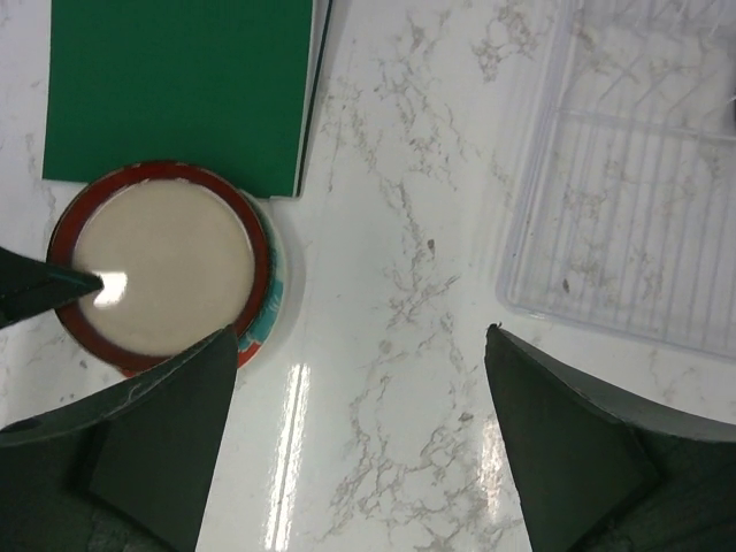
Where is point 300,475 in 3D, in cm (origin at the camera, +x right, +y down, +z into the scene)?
(-6.1, 18.5, 41.6)

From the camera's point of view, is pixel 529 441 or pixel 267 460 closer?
pixel 529 441

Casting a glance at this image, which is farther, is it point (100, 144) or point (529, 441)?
point (100, 144)

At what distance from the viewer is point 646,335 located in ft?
1.287

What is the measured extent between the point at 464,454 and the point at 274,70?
421 millimetres

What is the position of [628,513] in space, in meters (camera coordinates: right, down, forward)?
(0.041, 0.037, 0.070)

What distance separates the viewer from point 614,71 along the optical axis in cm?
44.4

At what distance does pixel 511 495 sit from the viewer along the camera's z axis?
0.384 meters

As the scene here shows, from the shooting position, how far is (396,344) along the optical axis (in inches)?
16.76

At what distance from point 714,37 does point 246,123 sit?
47.4cm

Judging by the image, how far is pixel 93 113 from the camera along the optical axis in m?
0.510

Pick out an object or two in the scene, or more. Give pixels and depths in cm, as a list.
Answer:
- dish rack (644, 230): 41.0 cm

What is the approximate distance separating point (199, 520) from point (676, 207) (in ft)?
1.508

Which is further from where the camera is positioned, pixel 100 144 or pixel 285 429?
pixel 100 144

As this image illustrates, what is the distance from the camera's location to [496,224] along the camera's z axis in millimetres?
433

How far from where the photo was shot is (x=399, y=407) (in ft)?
1.357

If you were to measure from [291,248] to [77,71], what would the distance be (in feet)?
1.080

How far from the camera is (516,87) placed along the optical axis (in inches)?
18.01
